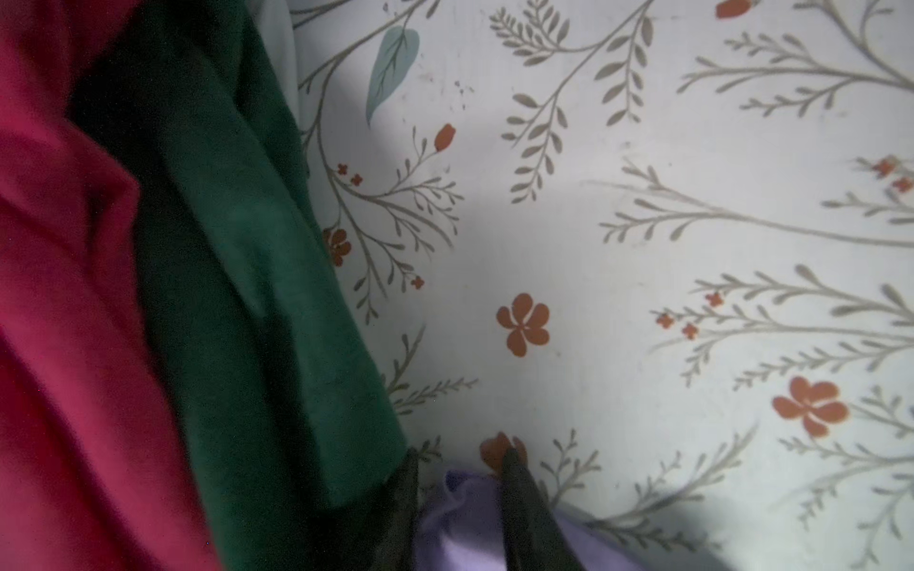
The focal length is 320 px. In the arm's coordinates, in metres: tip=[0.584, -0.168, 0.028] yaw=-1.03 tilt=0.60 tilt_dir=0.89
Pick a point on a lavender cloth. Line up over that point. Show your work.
Lavender cloth: pixel (458, 530)
Spot straight below the gripper: (459, 459)
Error right in the picture ≈ 0.000 m
Error up in the picture ≈ -0.017 m
Picture right, in the arm's axes = (cos(yaw), sin(yaw)) = (cos(-1.03), sin(-1.03)) = (0.515, -0.857)
Picture up, in the arm's axes = (-sin(yaw), cos(yaw)) = (0.857, 0.515)
Move = error right · picture right + error up · picture up = 0.000 · (0.515, -0.857) + (-0.017) · (0.857, 0.515) = (-0.015, -0.009) m
Goal = tip + move = (0.584, -0.168) + (-0.015, -0.009) = (0.569, -0.177) m
Distance to move = √((-0.015)² + (-0.009)²) = 0.017 m
Lined up already (within 0.02 m)? 0.017 < 0.02, so yes
